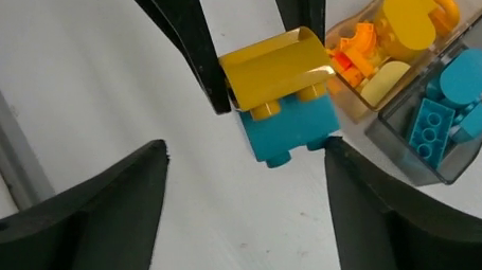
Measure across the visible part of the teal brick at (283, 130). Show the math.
True span ≈ 3.0 cm
Opposite edges: (250, 142), (335, 113)
Span in the image = √((335 - 250)² + (142 - 113)²) = 90 px
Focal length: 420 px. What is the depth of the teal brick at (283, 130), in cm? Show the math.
Distance = focal length × true span / span in the image = 420 × 3.0 / 90 = 14.0 cm
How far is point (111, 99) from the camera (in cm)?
41.0
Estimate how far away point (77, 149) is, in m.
0.39
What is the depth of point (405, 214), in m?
0.08
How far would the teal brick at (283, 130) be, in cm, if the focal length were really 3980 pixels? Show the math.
Distance = focal length × true span / span in the image = 3980 × 3.0 / 90 = 132.7 cm
